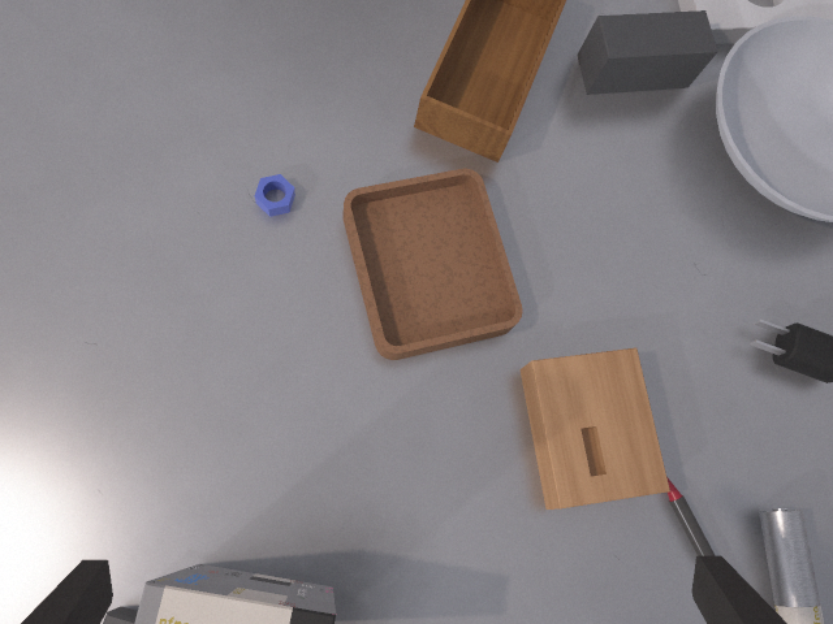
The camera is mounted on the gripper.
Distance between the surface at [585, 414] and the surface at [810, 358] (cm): 13
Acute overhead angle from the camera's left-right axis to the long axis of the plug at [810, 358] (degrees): 19
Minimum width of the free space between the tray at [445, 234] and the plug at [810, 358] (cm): 13
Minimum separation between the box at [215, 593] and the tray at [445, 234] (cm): 12
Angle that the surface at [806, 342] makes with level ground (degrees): 0
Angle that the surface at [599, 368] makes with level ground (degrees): 0
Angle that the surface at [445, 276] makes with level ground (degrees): 0
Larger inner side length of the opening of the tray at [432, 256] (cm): 9
